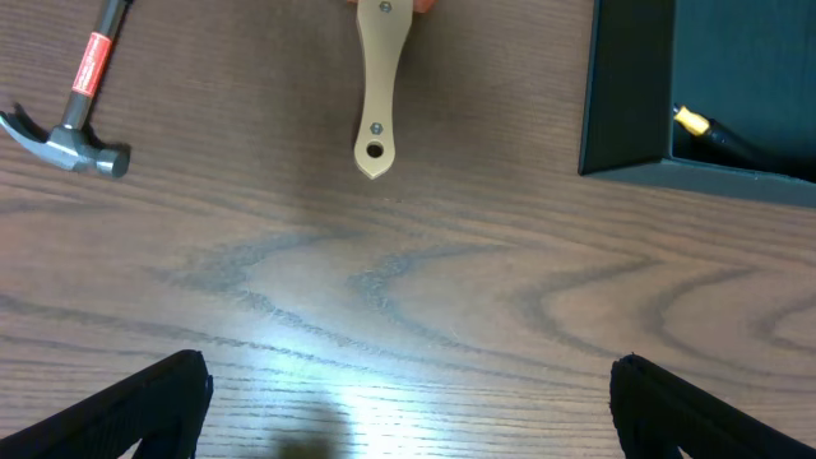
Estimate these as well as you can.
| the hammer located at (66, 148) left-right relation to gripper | left |
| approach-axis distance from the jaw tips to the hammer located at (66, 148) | 152 mm |
